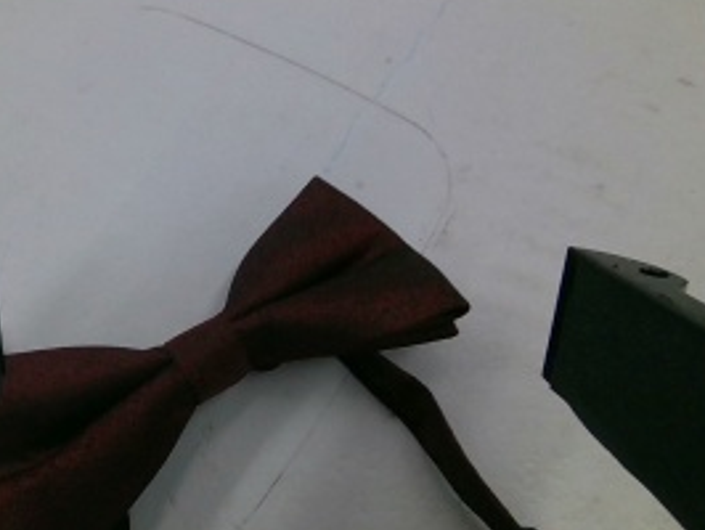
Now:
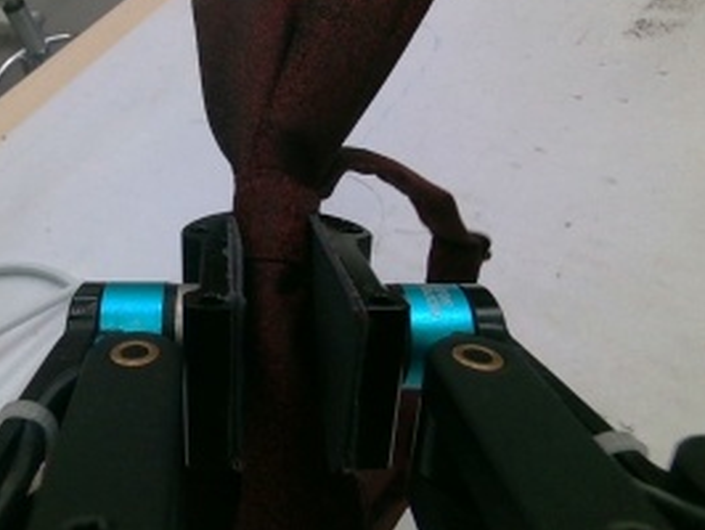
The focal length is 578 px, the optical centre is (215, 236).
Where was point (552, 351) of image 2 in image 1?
out of view
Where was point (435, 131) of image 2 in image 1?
[521, 42]
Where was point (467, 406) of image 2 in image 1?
on the gripper
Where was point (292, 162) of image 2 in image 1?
moved
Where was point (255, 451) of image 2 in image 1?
moved
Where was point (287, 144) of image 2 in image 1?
moved
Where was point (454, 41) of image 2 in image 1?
out of view
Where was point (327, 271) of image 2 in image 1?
on the gripper
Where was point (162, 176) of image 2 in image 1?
[94, 97]
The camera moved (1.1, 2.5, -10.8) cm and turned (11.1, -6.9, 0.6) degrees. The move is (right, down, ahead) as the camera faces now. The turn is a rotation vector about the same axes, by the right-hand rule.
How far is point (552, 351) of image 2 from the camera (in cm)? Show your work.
Match in image 1: out of view, so can't triangulate
Depth by eye ~ 21.3 cm
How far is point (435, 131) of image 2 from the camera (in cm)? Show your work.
Match in image 1: (521, 42)
Lens distortion: small
Without the rotation = (521, 42) rotated by (-11.1, 6.9, -0.6) degrees = (598, 147)
Disparity in x = 598 - 435 = 163 px
Pixels from centre = 598 - 215 = 383 px
Depth = (focal length * move right - pixels from centre * move ahead) / disparity = (578 * 1.1 - 383 * (-10.8)) / 163 = (635.8 - (-4136.4)) / 163 = 4772.2 / 163 = 29.3 cm
